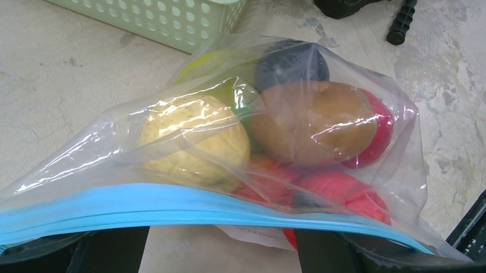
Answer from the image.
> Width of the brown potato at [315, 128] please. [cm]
Roughly 8.4cm.
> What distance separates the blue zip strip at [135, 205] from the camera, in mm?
Roughly 85mm.
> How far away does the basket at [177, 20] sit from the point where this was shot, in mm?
Roughly 272mm.
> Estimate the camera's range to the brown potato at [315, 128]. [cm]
Roughly 17.8cm.
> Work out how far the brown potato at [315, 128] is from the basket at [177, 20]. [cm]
Roughly 18.4cm.
